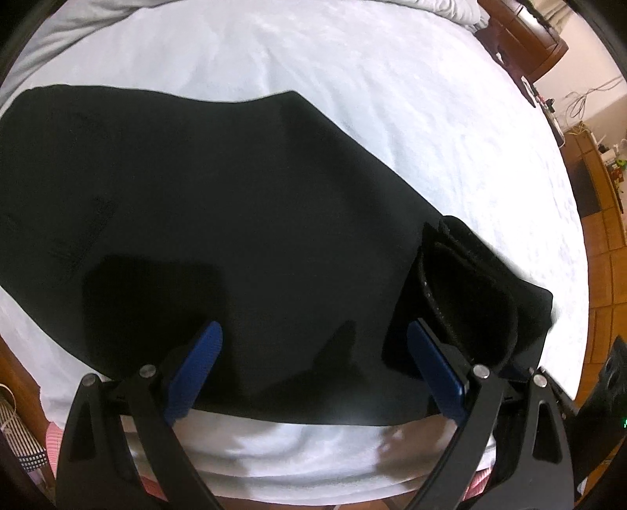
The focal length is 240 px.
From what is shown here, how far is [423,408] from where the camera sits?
0.143m

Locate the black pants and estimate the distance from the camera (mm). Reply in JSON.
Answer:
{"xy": [235, 220], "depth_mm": 141}

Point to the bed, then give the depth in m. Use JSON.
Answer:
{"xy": [412, 98], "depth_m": 0.230}

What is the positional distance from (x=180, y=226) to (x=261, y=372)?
0.100m

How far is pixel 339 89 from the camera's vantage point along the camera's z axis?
19.0 cm

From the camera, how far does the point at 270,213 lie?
146mm

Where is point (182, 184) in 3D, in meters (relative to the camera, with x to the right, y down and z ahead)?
(-0.087, -0.048, 0.136)

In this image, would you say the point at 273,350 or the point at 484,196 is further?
the point at 484,196

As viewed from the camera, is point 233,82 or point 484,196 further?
point 484,196

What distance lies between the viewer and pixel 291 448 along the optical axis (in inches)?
4.86

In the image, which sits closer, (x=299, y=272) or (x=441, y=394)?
(x=441, y=394)

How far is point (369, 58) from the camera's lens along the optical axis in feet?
0.750

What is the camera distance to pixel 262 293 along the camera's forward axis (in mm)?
135

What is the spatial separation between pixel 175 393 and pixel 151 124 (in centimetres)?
18.4

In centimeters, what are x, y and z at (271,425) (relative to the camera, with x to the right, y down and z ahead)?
(-2.7, 10.5, 12.4)

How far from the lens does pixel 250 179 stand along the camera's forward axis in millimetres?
149

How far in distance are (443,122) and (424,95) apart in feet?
0.152

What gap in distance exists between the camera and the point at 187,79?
145 millimetres

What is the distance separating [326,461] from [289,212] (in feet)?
0.574
